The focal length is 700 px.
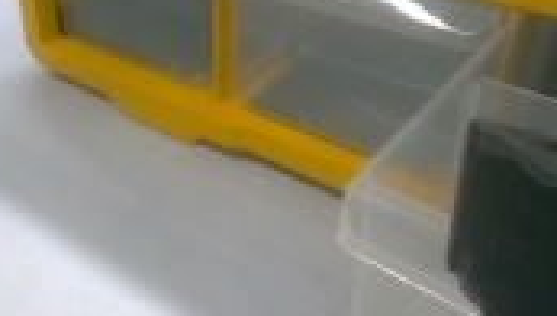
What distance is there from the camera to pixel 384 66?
0.953ft

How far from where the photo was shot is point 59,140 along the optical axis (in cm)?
35.1

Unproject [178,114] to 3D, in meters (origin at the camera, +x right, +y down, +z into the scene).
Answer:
(-0.050, -0.022, 0.348)

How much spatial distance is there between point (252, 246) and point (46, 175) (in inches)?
4.20

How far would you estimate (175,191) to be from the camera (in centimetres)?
32.5

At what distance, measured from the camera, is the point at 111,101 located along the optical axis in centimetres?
38.3

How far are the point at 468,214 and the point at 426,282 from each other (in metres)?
0.07

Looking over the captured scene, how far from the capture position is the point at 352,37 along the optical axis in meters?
0.29

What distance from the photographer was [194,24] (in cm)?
33.5

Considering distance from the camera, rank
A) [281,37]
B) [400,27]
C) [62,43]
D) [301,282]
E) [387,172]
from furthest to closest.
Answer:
[62,43], [281,37], [301,282], [400,27], [387,172]

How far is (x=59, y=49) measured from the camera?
0.38 meters

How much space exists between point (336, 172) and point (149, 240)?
0.09m

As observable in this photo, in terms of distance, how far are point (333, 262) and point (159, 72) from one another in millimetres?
136

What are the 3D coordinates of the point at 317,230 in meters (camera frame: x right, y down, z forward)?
(0.015, 0.031, 0.312)

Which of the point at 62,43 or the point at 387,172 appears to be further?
the point at 62,43

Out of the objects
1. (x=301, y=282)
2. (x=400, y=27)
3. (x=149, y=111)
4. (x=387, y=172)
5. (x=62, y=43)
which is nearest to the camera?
(x=387, y=172)

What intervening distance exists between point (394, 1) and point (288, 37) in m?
0.06

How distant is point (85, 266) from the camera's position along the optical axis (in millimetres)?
284

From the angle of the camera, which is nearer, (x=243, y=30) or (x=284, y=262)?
(x=284, y=262)

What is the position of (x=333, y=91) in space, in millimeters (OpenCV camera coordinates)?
(22, -29, 310)

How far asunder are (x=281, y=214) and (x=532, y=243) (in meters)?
0.23

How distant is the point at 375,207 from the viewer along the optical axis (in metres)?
0.17

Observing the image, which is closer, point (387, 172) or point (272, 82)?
point (387, 172)
